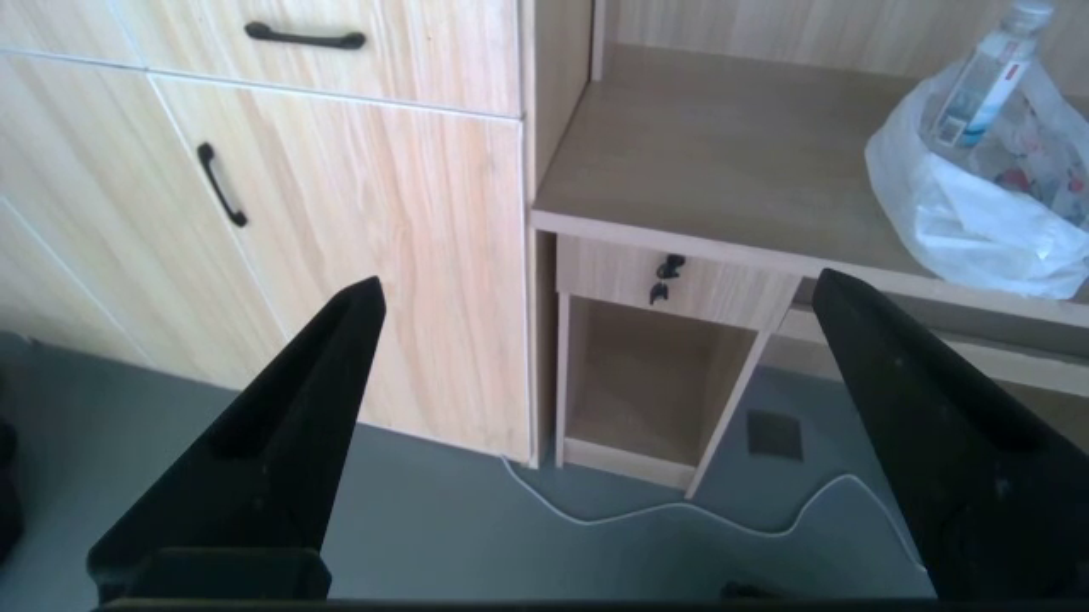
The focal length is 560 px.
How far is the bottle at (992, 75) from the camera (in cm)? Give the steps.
Real size: about 5.1 cm
Opposite edges: (969, 61), (1013, 89)
Size in pixels = sqrt((1013 - 969)^2 + (89 - 61)^2) = 52 px
Distance from the camera = focal length * real size / size in pixels = 560 * 5.1 / 52 = 54.9 cm
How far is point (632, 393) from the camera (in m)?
1.016
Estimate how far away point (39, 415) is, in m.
1.058
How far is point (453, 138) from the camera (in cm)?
54.4
